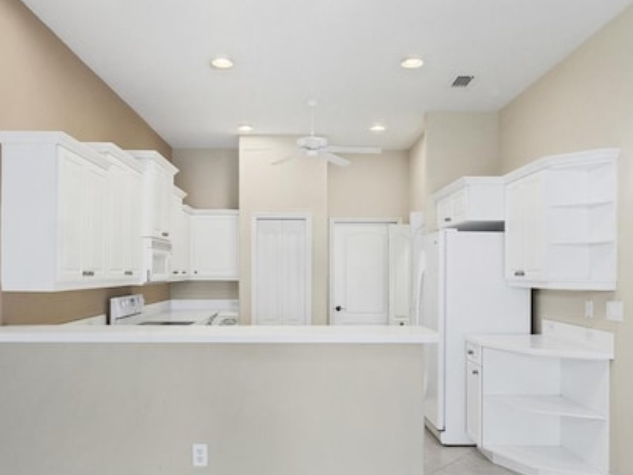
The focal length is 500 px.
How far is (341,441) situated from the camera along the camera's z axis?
268 centimetres

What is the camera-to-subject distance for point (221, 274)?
6.20m

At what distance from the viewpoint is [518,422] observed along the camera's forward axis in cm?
390

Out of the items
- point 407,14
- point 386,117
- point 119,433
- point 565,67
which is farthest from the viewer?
point 386,117

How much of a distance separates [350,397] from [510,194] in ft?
7.79

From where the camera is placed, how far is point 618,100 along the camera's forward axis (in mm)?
3373

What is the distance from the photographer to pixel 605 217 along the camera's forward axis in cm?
339

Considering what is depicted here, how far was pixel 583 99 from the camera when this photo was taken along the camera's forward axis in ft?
12.3

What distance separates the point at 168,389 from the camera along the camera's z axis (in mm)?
2674

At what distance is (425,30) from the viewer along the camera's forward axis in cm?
348

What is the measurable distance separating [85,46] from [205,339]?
96.7 inches

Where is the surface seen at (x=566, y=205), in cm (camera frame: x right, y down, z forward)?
(171, -21, 352)

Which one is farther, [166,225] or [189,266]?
[189,266]

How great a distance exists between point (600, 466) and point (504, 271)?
1.61 meters

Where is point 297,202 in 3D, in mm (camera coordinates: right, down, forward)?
(-233, -412, 6009)

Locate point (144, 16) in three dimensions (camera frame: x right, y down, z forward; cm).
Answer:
(-110, -141, 324)

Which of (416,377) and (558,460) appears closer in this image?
(416,377)

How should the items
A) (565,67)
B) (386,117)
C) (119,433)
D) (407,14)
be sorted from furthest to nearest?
1. (386,117)
2. (565,67)
3. (407,14)
4. (119,433)

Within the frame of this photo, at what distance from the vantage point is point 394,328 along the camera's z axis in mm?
2788

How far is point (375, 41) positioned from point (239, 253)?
312 cm

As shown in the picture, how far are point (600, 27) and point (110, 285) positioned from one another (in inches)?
147

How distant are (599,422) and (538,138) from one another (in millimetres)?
2326

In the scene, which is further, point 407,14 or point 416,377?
point 407,14
